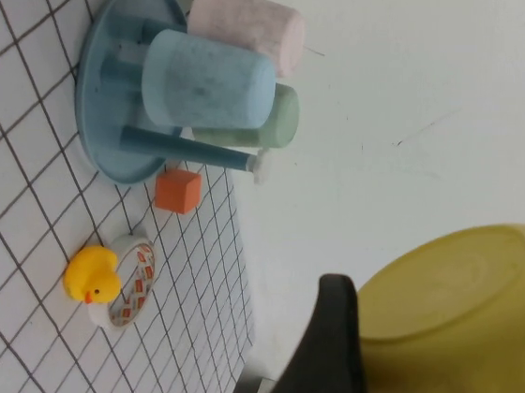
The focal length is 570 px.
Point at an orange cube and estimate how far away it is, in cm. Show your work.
Location: (177, 191)
Edge pixels: (154, 188), (200, 193)
Apparent span = √((200 - 154)² + (193 - 188)²) = 46 px
Actual span ≈ 4.7 cm
Depth = focal length · actual span / apparent span = 570 · 4.7 / 46 = 58.2 cm
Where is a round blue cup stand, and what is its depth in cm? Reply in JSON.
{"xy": [96, 88], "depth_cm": 43.3}
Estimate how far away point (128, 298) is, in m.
0.547
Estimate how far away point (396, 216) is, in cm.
73.5
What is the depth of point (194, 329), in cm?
73.5
